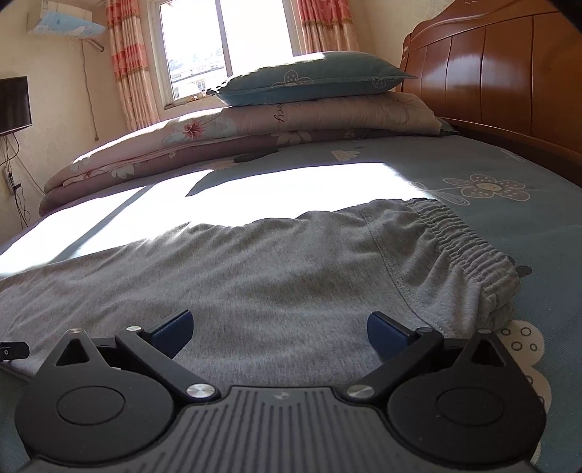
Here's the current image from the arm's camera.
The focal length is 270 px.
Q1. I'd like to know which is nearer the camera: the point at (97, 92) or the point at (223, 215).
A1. It's the point at (223, 215).

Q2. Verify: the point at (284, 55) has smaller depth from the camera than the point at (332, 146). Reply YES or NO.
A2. NO

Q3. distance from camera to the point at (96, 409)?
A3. 1.7 inches, roughly.

